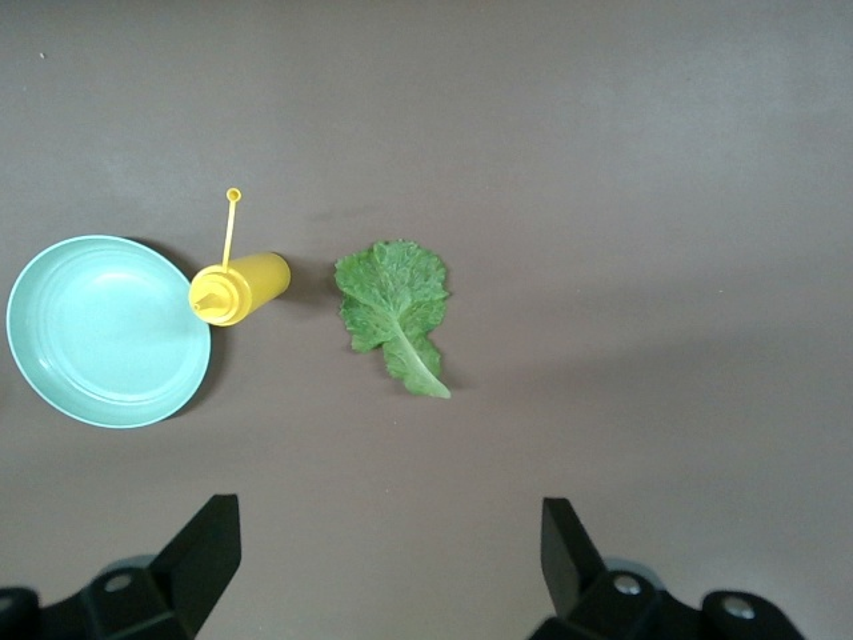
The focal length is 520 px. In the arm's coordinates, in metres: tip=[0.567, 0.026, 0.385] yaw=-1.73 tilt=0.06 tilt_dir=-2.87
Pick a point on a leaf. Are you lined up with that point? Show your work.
Leaf: at (392, 280)
Going straight down, the gripper lands at: (407, 320)
Gap right in the picture ≈ -0.015 m
Gap up in the picture ≈ 0.040 m
Picture right, in the arm's axes = (cos(yaw), sin(yaw)) = (cos(-1.73), sin(-1.73)) = (-0.159, -0.987)
Picture up, in the arm's axes = (-sin(yaw), cos(yaw)) = (0.987, -0.159)
Move = gap right * picture right + gap up * picture up = -0.015 * (-0.159, -0.987) + 0.040 * (0.987, -0.159) = (0.042, 0.008) m
Target = tip + move = (0.567, 0.026) + (0.042, 0.008) = (0.609, 0.034) m
Distance to move = sqrt(0.042^2 + 0.008^2) = 0.043 m
Lined up (within 0.02 m)? 0.043 >= 0.02, so no
